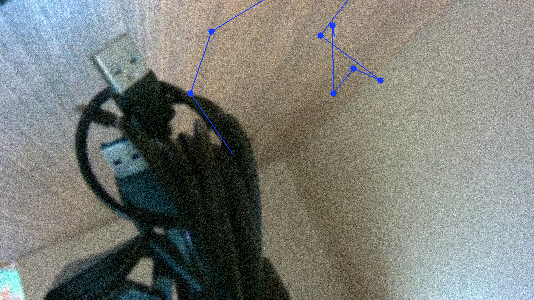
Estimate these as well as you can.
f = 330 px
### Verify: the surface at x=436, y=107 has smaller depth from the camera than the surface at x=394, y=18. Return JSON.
{"answer": false}

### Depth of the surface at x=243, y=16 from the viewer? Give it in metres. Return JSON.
{"answer_m": 0.271}

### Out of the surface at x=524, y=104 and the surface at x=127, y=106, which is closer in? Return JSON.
{"answer": "surface at x=127, y=106"}

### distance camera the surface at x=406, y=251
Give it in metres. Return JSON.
{"answer_m": 0.679}

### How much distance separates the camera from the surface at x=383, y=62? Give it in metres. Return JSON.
{"answer_m": 0.561}

